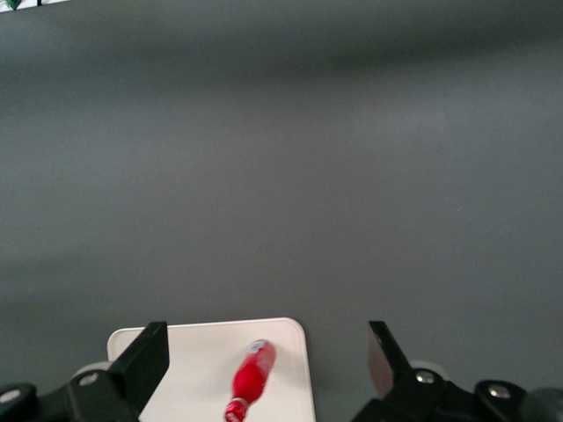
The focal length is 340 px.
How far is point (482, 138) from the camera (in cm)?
55.9
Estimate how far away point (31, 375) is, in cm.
66.3
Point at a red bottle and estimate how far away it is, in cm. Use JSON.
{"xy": [251, 377], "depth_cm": 48.9}
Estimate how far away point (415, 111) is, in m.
0.569
